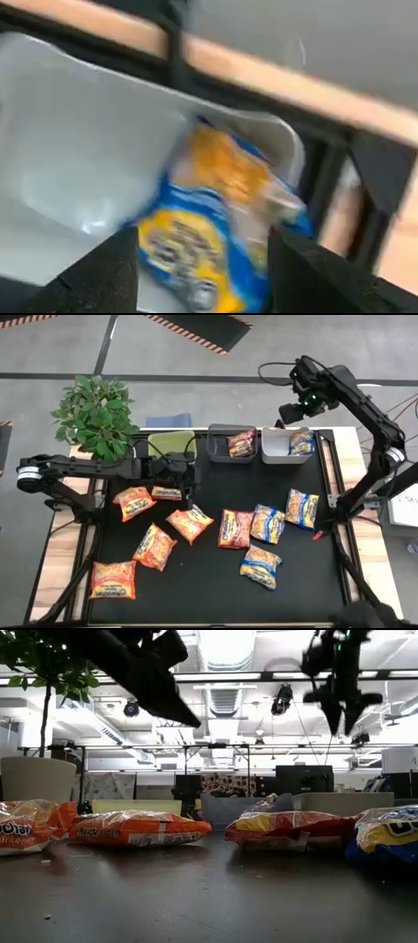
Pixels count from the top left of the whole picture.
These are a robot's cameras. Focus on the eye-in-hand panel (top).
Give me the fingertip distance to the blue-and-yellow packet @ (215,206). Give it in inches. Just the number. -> 7
